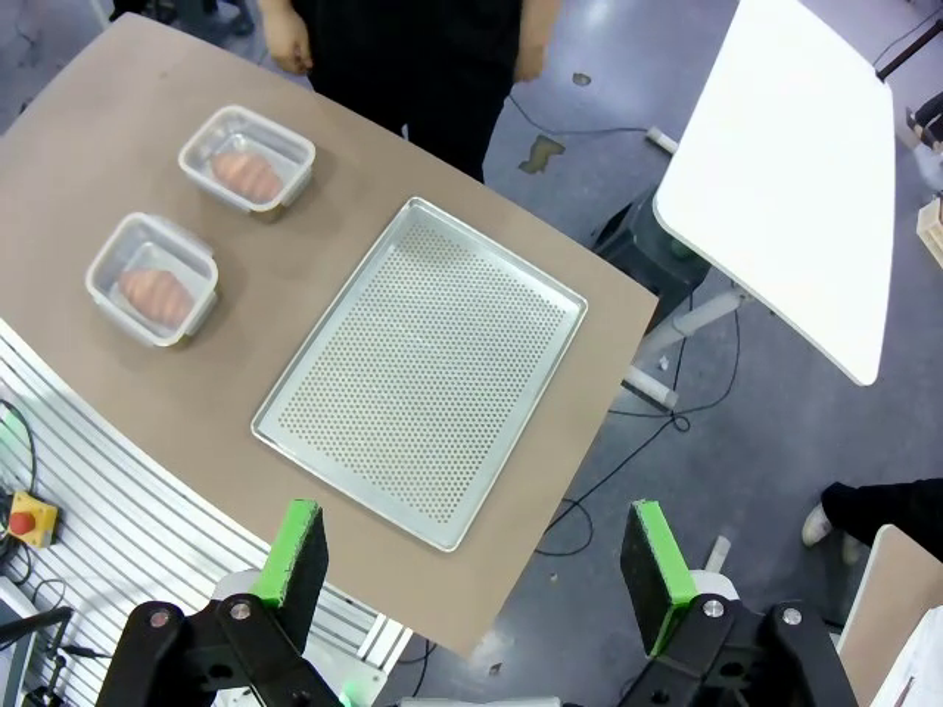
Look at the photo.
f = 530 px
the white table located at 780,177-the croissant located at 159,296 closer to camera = croissant
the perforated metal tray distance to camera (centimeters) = 70
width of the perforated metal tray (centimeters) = 31
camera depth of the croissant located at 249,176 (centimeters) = 68
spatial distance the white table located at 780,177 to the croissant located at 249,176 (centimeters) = 99
